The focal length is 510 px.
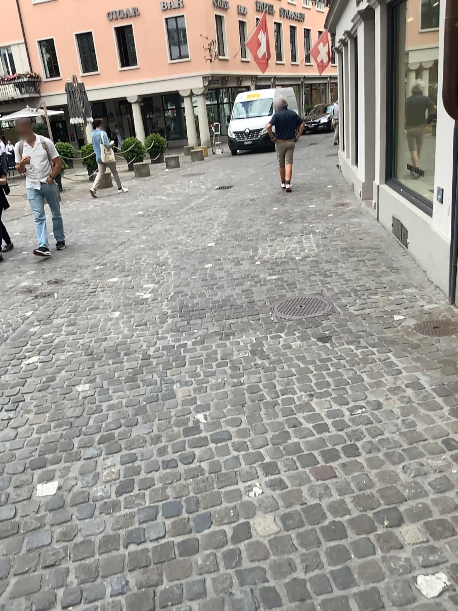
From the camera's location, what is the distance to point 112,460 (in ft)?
8.55

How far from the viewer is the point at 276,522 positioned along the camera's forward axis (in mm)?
2055

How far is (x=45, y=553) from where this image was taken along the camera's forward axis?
6.77ft

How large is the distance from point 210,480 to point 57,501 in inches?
28.0

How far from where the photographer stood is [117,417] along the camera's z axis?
119 inches

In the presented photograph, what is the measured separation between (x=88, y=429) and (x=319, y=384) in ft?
4.55

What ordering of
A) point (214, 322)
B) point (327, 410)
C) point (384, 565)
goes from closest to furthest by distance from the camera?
point (384, 565) → point (327, 410) → point (214, 322)

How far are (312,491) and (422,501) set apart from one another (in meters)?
0.45

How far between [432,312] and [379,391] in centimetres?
125

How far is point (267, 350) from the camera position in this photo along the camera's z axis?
3.63 metres

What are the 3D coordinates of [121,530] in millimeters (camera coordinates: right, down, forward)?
(-446, 970, 2137)

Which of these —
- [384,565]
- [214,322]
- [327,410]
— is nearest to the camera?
[384,565]

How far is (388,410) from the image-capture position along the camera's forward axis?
2.73 meters

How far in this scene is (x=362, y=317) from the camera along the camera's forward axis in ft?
13.0

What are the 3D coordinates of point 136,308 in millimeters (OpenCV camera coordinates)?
(-871, 86, 4820)

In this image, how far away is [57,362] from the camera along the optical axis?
3854 millimetres

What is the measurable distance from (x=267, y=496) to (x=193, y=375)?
1.33 m

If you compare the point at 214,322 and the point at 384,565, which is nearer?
the point at 384,565

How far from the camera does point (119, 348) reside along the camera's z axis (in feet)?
13.1

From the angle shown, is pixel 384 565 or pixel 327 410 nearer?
pixel 384 565

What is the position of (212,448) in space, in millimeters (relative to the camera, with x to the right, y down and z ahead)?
(-80, 767, 2605)

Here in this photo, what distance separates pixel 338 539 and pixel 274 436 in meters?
0.75
